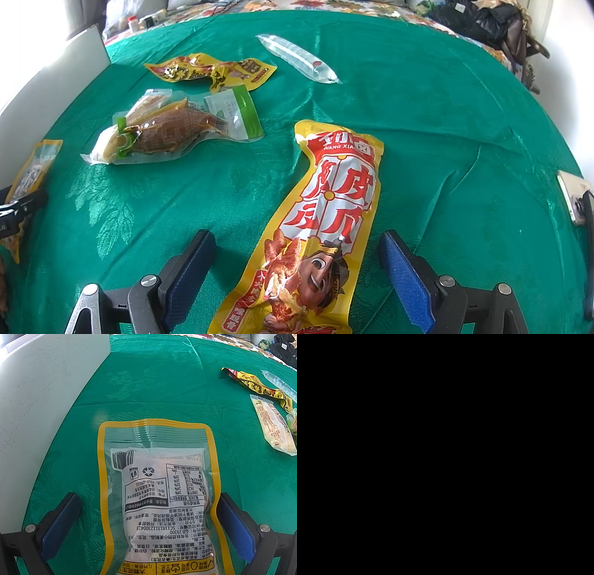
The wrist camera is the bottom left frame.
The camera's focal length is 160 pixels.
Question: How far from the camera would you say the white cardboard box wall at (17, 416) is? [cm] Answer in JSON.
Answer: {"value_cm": 8.8}

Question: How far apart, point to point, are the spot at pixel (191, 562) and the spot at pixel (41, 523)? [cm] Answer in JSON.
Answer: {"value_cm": 8.4}

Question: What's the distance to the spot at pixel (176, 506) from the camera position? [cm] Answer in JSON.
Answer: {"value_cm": 8.9}

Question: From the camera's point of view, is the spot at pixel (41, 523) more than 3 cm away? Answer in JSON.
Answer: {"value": true}

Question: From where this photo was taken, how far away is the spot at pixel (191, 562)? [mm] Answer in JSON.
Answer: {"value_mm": 68}

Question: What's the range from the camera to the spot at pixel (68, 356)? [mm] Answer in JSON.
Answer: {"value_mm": 141}

